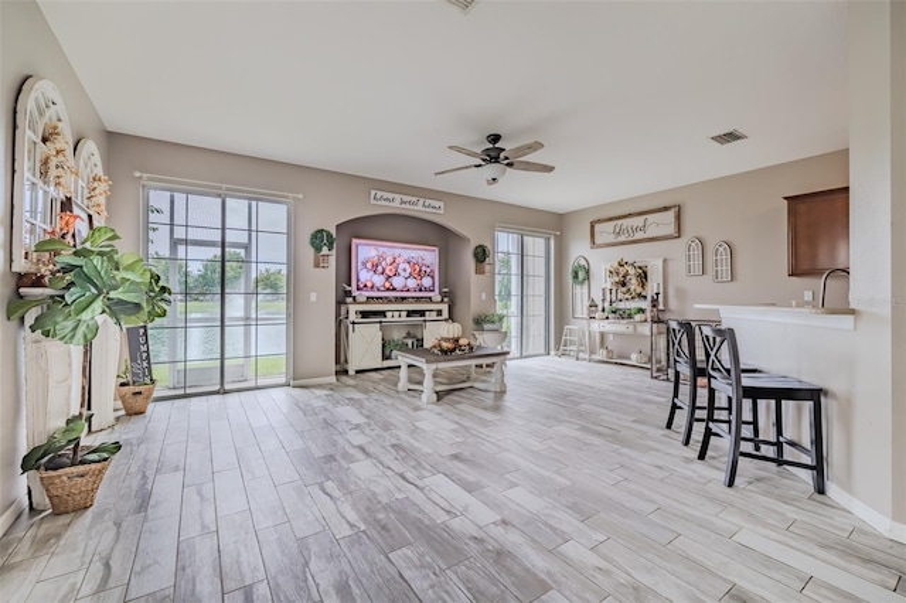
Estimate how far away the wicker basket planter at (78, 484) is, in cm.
210.4
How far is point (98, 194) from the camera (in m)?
3.320
